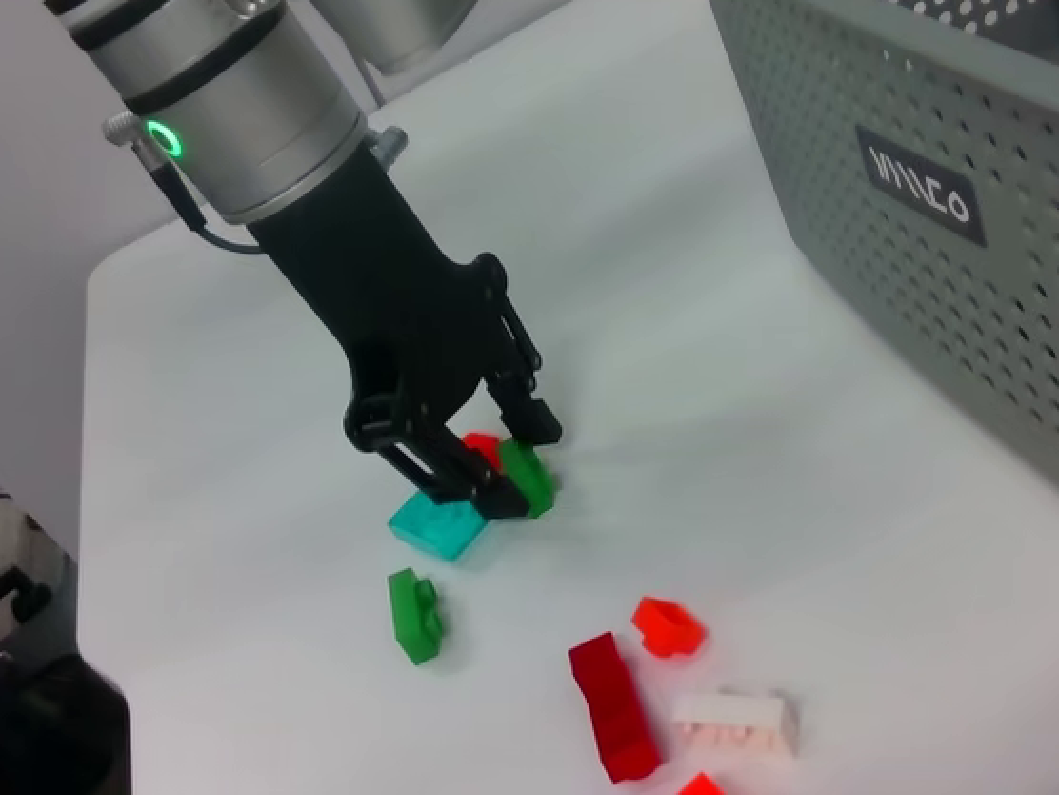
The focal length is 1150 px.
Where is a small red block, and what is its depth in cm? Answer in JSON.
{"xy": [669, 631], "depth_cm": 35.0}
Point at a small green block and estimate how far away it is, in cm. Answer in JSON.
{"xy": [412, 595], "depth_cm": 40.3}
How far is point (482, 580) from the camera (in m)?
0.41
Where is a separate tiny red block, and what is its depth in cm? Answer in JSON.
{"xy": [627, 748], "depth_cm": 32.5}
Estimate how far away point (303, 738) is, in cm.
39.5
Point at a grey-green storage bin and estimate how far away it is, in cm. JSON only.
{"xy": [936, 147], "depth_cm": 29.6}
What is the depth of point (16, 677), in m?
1.60
